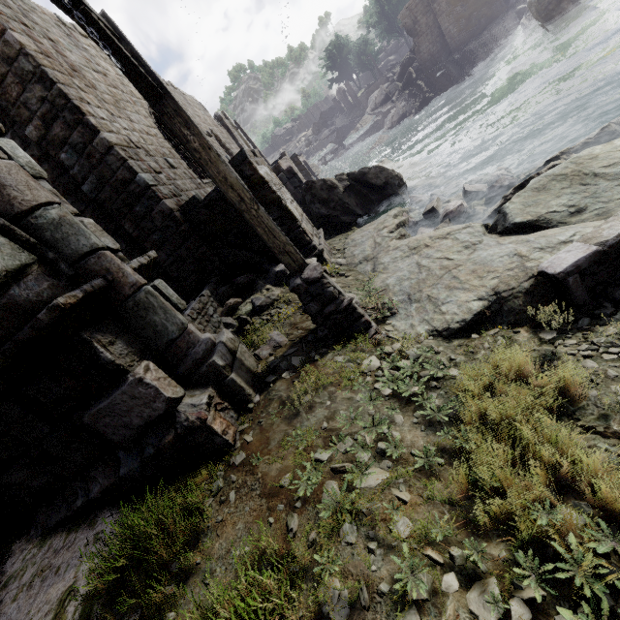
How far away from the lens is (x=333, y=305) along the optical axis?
4.57 m

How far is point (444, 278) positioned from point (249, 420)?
12.0 ft

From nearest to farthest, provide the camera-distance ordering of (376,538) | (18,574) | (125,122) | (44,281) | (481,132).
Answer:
(376,538) → (44,281) → (18,574) → (125,122) → (481,132)

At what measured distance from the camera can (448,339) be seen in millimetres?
4211

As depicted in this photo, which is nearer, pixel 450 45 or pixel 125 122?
pixel 125 122

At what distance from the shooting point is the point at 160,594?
2.59 meters

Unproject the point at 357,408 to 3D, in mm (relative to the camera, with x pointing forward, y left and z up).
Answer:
(3445, -533, -1093)

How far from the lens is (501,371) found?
10.3ft

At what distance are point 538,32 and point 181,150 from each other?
23.8m

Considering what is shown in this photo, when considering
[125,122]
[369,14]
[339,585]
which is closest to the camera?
[339,585]

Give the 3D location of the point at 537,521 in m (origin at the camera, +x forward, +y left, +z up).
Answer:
(1.91, -1.40, -1.31)

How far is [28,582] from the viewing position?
336 centimetres

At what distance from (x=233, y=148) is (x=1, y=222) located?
72.2ft

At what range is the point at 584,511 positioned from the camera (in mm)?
2059

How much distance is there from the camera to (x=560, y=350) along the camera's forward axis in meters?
3.28

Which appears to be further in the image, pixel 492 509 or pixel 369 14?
pixel 369 14

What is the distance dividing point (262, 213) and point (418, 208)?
7.89 m

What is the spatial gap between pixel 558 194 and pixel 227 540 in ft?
22.4

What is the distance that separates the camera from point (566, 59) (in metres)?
15.7

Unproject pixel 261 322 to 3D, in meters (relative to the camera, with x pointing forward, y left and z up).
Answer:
(6.20, 0.98, -0.24)

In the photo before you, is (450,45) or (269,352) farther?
(450,45)

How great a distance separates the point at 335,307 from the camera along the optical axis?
15.0 feet

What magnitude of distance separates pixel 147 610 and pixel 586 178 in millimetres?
7864
